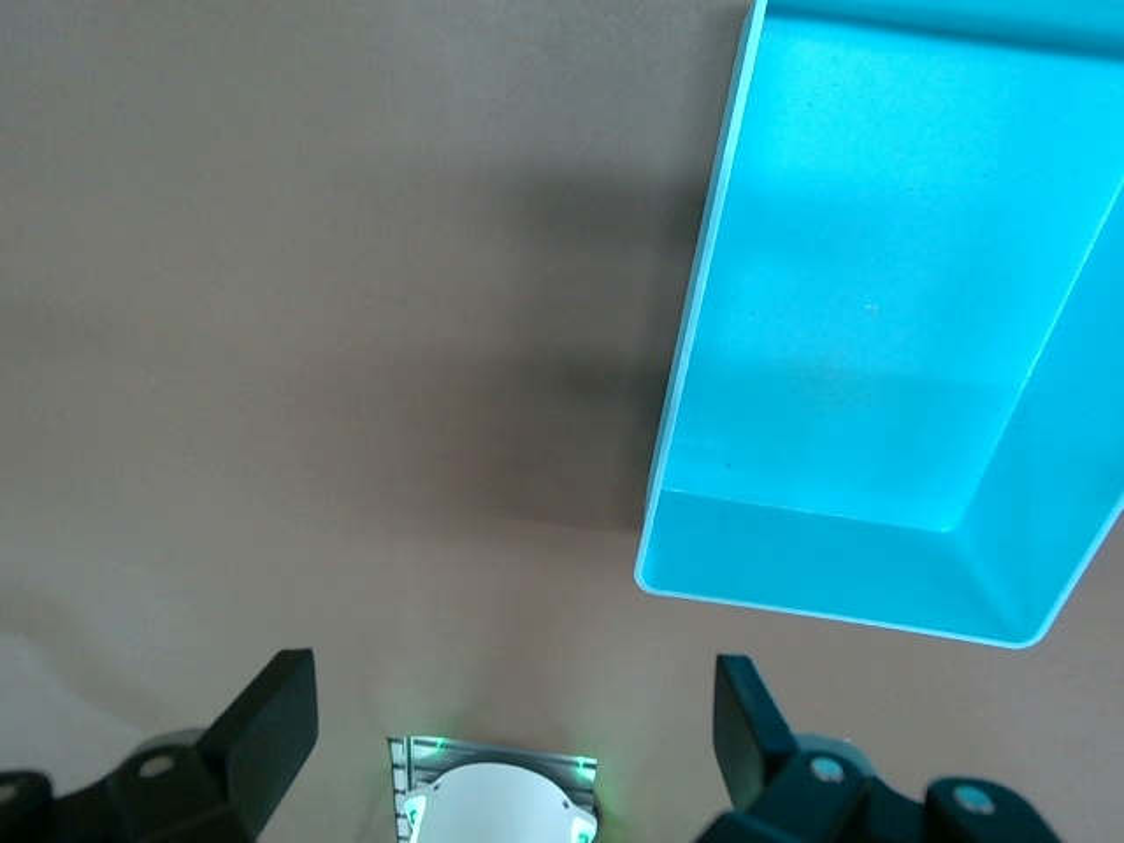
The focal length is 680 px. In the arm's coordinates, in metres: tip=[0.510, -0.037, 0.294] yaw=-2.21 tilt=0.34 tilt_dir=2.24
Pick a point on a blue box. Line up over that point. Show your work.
Blue box: pixel (891, 446)
Spot straight below the gripper: (586, 315)
Error right in the image ≈ 0.206 m
Error up in the image ≈ -0.089 m
Image right, in the arm's axes = (cos(yaw), sin(yaw)) = (cos(-2.21), sin(-2.21)) = (-0.597, -0.803)
Image up, in the arm's axes = (-sin(yaw), cos(yaw)) = (0.803, -0.597)
Move = error right * image right + error up * image up = 0.206 * (-0.597, -0.803) + (-0.089) * (0.803, -0.597) = (-0.194, -0.112) m
New position = tip + move = (0.510, -0.037) + (-0.194, -0.112) = (0.316, -0.149) m
Distance to move = sqrt((-0.194)^2 + (-0.112)^2) = 0.224 m
Already lined up (within 0.02 m)? 0.224 >= 0.02, so no
